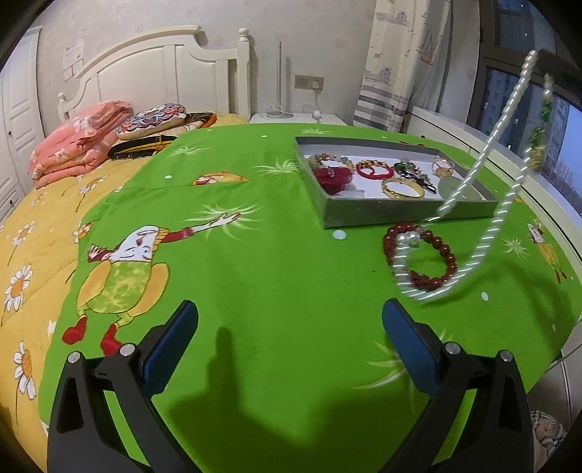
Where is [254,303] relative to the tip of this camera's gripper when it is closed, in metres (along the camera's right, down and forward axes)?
(-0.025, 0.010, 0.020)

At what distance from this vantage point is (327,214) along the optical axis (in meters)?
0.196

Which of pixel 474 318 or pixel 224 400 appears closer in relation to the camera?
pixel 224 400

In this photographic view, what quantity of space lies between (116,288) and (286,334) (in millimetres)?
148

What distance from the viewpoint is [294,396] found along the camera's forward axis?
10.6cm

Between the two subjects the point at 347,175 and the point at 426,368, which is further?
the point at 347,175

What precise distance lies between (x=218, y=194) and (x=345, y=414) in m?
0.241

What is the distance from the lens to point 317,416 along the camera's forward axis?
9.6cm

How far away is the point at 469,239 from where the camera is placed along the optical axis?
8.11 inches

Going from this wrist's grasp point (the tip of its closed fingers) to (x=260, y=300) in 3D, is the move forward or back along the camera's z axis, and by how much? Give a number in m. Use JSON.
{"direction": "forward", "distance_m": 0.022}

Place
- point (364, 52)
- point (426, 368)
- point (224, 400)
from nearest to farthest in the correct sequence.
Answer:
point (426, 368) < point (224, 400) < point (364, 52)

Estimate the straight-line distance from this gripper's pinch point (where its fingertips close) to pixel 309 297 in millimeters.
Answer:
30

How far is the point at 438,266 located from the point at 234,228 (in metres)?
0.197

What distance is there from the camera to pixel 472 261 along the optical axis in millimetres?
179

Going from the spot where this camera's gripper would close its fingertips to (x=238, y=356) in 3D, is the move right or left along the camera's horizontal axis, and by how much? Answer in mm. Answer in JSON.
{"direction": "left", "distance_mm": 32}

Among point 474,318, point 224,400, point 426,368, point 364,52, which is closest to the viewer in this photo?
point 426,368

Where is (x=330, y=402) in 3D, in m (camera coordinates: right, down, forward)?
(0.023, 0.094, 0.103)

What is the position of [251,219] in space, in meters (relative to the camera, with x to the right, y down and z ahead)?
(-0.038, -0.019, 0.215)

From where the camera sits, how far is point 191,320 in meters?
0.103

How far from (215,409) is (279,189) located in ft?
0.736

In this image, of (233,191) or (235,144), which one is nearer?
(233,191)

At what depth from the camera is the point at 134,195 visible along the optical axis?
0.243 meters

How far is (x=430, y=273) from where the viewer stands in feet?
0.563

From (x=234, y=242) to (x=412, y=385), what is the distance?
17.9 cm

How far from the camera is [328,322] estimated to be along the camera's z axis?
14.2cm

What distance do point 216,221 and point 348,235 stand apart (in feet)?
0.420

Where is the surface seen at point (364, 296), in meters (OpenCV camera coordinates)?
(0.055, 0.042, 0.157)
